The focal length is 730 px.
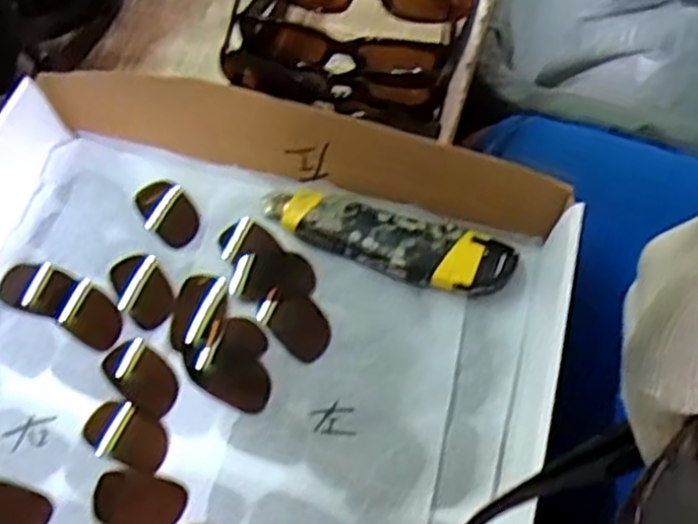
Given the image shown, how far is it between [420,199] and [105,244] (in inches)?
7.89

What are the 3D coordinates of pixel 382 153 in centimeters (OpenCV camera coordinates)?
(2.0, -6.6, 44.2)

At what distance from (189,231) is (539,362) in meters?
0.230

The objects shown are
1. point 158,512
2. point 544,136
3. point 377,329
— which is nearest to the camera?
point 158,512

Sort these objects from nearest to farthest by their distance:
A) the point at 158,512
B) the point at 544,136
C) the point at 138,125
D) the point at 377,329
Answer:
1. the point at 158,512
2. the point at 377,329
3. the point at 138,125
4. the point at 544,136

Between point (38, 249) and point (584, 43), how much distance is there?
82.9 cm

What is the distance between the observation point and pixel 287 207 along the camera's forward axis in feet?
1.513

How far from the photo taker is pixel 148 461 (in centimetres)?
40.6

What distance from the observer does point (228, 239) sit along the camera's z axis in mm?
462

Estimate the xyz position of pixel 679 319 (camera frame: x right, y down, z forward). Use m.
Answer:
(0.078, 0.014, 0.172)

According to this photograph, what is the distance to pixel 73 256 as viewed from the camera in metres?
0.456

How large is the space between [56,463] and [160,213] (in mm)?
162

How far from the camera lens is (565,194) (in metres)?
0.410

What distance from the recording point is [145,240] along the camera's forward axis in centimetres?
45.8

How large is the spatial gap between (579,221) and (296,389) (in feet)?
0.600

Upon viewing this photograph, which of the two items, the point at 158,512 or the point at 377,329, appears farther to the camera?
the point at 377,329

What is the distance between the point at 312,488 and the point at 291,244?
0.146 metres

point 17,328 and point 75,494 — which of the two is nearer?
point 75,494

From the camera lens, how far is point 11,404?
0.419 meters

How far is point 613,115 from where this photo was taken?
1.857ft

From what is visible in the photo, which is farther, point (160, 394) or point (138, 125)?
point (138, 125)

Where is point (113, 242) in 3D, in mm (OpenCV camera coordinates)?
(-148, -12, 459)

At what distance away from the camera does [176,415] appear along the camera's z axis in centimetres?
42.0
